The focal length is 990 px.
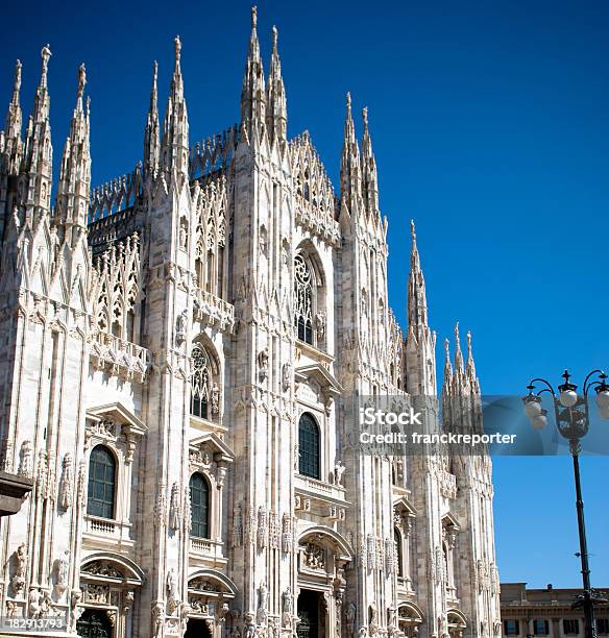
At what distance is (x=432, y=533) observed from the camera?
45.2m

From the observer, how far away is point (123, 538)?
30.0 metres

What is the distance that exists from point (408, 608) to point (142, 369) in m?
18.2

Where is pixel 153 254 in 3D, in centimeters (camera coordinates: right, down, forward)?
(-511, -217, 3366)

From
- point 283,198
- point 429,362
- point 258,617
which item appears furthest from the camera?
point 429,362

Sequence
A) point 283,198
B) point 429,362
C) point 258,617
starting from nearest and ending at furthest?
1. point 258,617
2. point 283,198
3. point 429,362

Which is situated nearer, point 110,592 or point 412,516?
point 110,592

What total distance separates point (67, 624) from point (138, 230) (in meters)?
14.2

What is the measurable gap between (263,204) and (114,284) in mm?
8628

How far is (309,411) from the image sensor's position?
3994 centimetres

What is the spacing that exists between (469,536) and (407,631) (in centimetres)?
777

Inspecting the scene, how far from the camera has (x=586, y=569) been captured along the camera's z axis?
19.4 m

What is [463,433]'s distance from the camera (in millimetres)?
51750

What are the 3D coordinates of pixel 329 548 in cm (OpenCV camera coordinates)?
(95, 893, 3856)

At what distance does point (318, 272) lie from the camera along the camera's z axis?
43.2 m

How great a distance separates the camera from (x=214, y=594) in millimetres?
32594

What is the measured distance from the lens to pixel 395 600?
40875mm

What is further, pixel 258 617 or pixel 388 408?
pixel 388 408

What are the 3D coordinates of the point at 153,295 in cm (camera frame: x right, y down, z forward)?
(-501, -78, 3303)

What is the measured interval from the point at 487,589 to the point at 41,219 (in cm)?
3154

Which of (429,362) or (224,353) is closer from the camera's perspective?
(224,353)

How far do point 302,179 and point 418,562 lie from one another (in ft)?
58.5

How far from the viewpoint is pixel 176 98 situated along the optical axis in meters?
36.3
